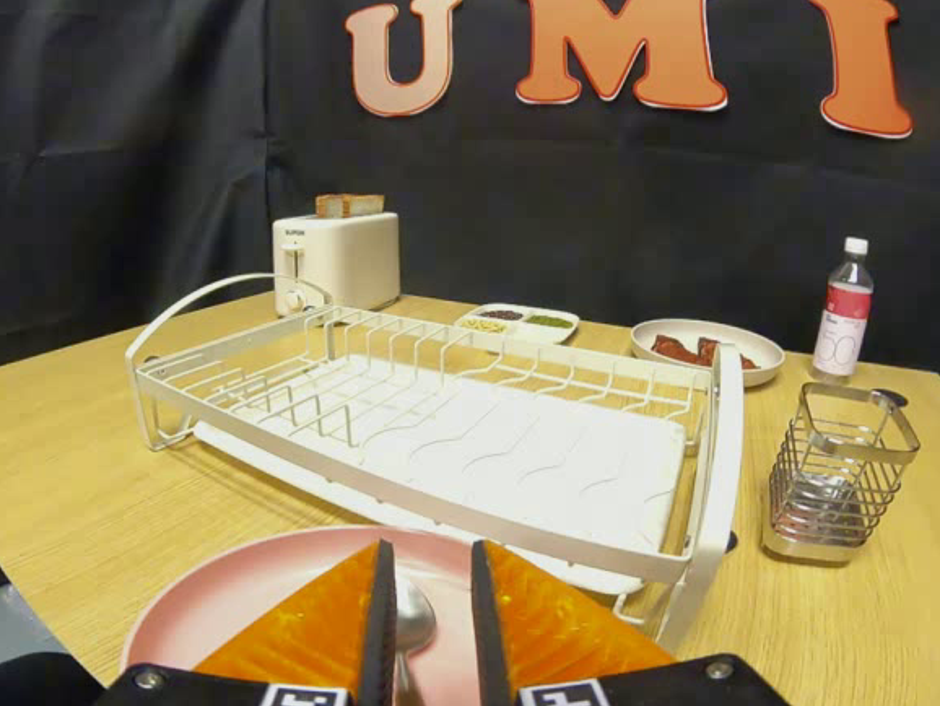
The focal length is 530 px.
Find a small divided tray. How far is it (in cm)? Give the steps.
Position in the image: (517, 322)
Endpoints: (471, 311), (575, 330)
Size in the image = sqrt((575 - 471)**2 + (330 - 311)**2) = 106 px
Actual size ~ 15.1 cm
Distance = focal length * actual size / size in the image = 530 * 15.1 / 106 = 75.5 cm
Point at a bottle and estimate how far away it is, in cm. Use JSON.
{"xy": [843, 313], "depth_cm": 47.0}
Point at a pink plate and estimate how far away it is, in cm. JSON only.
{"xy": [215, 610], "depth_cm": 19.8}
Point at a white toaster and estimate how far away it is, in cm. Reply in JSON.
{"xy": [337, 257], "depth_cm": 68.4}
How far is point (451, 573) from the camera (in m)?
0.239
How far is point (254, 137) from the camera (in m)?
1.097
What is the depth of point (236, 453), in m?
0.370
